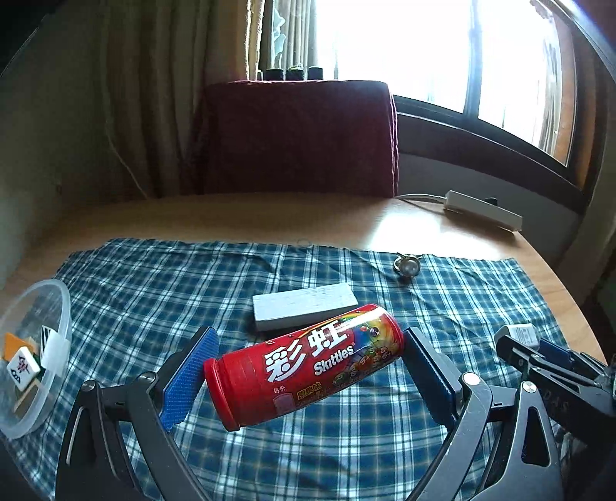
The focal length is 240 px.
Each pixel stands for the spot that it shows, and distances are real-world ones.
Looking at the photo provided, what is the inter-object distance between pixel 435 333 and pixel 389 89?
1.387 feet

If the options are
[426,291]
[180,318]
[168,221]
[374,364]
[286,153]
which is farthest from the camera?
[286,153]

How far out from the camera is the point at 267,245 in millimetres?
287

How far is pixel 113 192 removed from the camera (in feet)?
1.819

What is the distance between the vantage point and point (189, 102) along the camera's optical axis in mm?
430

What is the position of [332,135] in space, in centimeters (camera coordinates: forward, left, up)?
(40.6, -4.6, 24.0)

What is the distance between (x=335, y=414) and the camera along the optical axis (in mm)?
139

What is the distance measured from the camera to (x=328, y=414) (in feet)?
0.456

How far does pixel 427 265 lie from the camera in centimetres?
27.2

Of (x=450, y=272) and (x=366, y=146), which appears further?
(x=366, y=146)

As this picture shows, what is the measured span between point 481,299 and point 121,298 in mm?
422

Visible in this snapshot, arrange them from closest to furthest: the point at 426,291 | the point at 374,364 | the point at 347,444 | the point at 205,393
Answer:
the point at 374,364
the point at 347,444
the point at 205,393
the point at 426,291

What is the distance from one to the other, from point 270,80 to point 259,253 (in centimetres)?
53.9

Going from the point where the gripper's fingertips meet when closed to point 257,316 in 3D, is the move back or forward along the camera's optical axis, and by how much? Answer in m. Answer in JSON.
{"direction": "forward", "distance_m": 0.058}

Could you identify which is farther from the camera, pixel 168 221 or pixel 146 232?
pixel 168 221

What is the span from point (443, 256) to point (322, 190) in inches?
10.48

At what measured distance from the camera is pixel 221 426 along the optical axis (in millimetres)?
125

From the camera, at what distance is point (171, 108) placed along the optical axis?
43.7 centimetres

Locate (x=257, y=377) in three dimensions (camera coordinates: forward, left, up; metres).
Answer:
(0.082, 0.020, -0.045)

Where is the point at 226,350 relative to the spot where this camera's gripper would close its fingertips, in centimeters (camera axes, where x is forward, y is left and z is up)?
(4.3, 6.6, -3.7)

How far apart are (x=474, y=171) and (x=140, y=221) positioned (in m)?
0.862

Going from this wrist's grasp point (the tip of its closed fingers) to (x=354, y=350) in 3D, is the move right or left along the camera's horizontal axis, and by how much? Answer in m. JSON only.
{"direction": "right", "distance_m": 0.020}

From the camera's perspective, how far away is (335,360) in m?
0.090

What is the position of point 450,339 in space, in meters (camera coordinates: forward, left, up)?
(0.184, -0.132, -0.073)

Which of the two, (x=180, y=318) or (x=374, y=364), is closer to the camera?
(x=374, y=364)

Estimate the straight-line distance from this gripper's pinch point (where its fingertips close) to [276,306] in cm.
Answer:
7.2

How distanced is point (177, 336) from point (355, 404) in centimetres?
15.8
